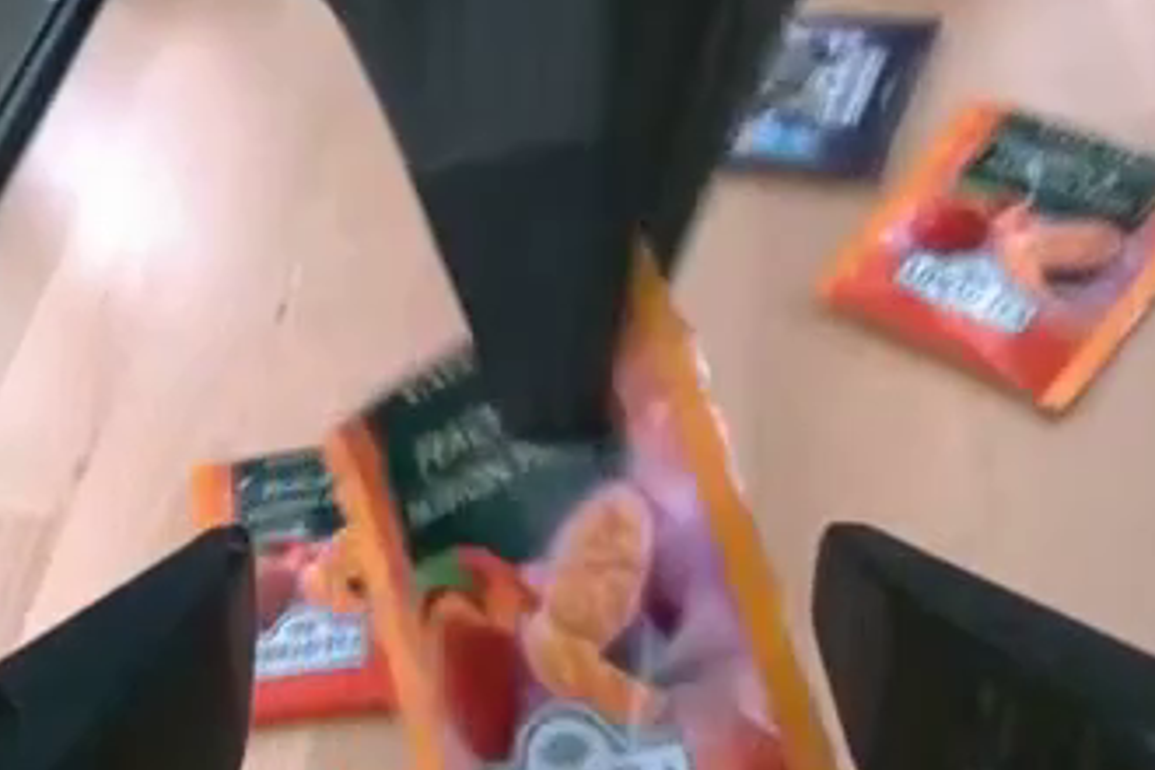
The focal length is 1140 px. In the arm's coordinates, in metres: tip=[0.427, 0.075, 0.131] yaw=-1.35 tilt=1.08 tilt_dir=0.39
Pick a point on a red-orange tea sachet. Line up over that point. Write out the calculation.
Red-orange tea sachet: pixel (610, 645)
Where the gripper would land: (586, 730)
Offset right in the image: about 0.005 m
Offset up in the image: about 0.007 m
Image right, in the arm's axes = (cos(yaw), sin(yaw)) = (cos(-1.35), sin(-1.35)) = (0.219, -0.976)
Image up, in the arm's axes = (-sin(yaw), cos(yaw)) = (0.976, 0.219)
Move = offset right * image right + offset up * image up = 0.005 * (0.219, -0.976) + 0.007 * (0.976, 0.219) = (0.008, -0.003) m
New position = tip + move = (0.427, 0.075) + (0.008, -0.003) = (0.435, 0.072) m
Distance to move = sqrt(0.008^2 + (-0.003)^2) = 0.009 m
Lined up before the move (within 0.02 m)? 0.009 < 0.02, so yes
